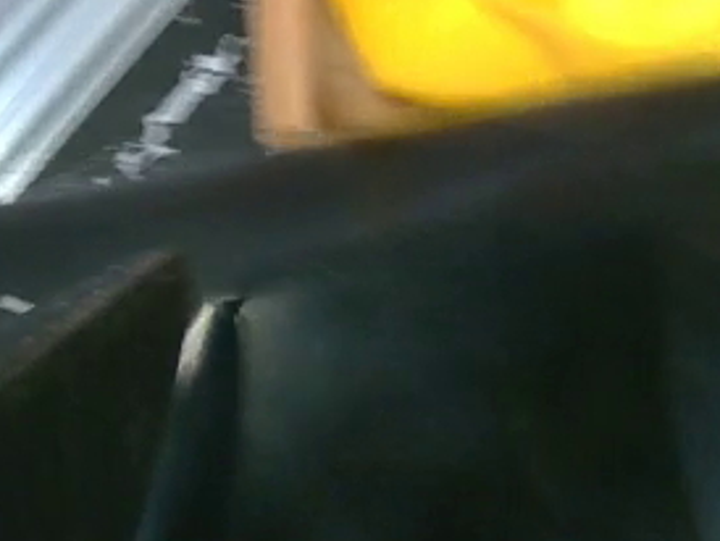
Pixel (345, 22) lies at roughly 35.8 cm from the camera.
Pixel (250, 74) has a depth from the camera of 38.7 cm.
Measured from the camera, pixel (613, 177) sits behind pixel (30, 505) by 9.0 cm.
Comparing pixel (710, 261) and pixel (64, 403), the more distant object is pixel (710, 261).
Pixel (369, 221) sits 20.0 cm from the camera.
